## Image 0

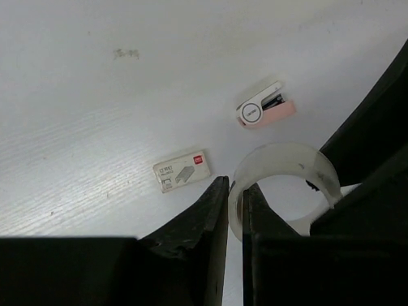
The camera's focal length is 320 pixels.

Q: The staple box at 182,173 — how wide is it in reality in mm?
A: 30 mm.
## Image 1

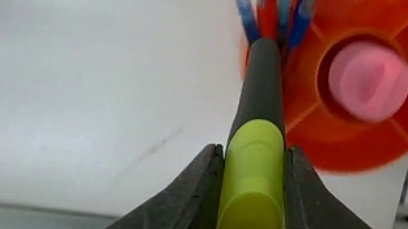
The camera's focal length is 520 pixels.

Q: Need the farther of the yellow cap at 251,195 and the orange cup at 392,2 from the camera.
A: The orange cup.
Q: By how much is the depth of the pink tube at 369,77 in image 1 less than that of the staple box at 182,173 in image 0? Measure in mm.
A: 47 mm.
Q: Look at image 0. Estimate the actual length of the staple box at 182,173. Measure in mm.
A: 53 mm.
